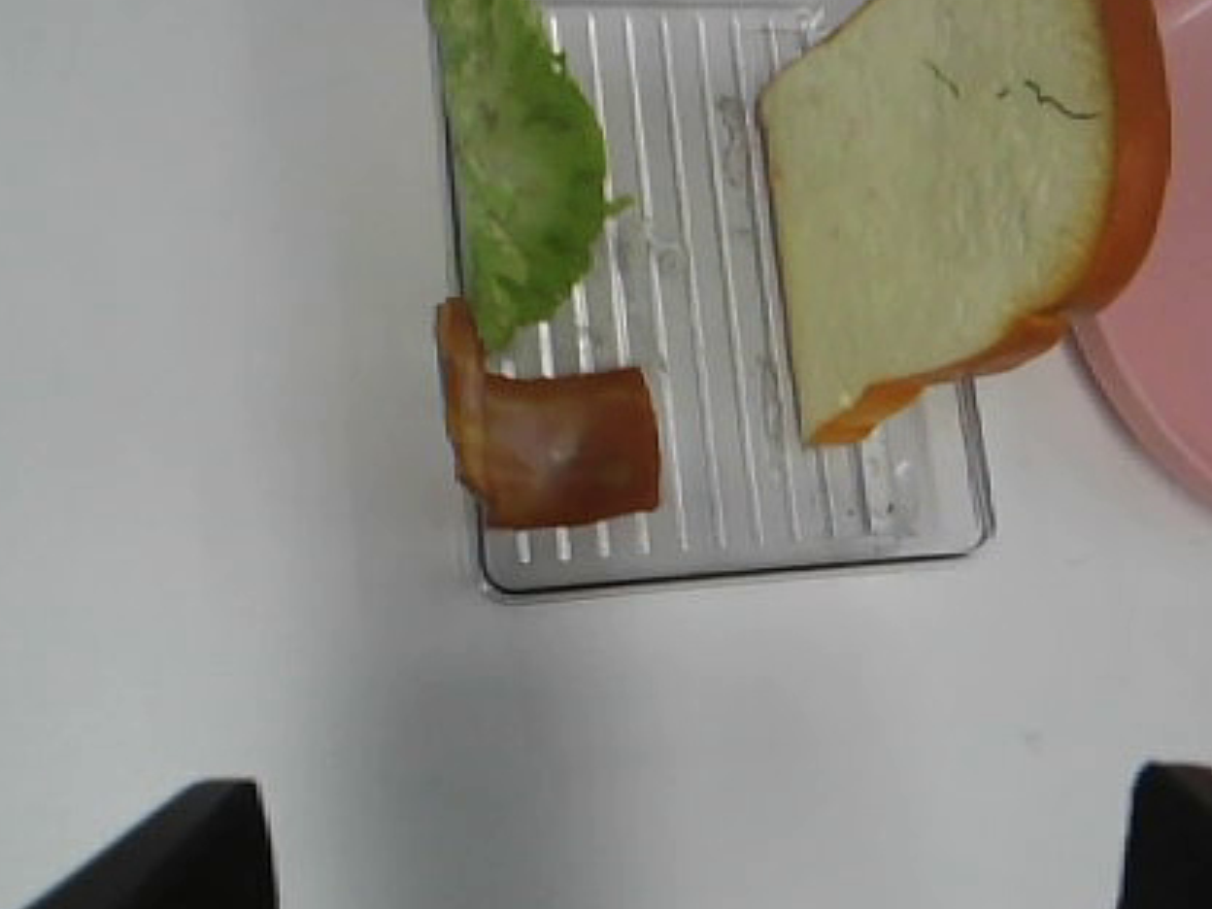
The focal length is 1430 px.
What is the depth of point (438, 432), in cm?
38.8
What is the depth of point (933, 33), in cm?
34.9
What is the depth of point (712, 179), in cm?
42.1
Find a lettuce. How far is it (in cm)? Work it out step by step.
Pixel: (528, 135)
Opposite edges: (450, 119), (586, 101)
Span in the image = sqrt((586 - 450)^2 + (119 - 101)^2) = 137 px
Real span ≈ 3.9 cm
Distance = focal length * real span / span in the image = 1430 * 3.9 / 137 = 40.7 cm
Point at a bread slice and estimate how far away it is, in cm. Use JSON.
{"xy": [968, 144], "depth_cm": 33.8}
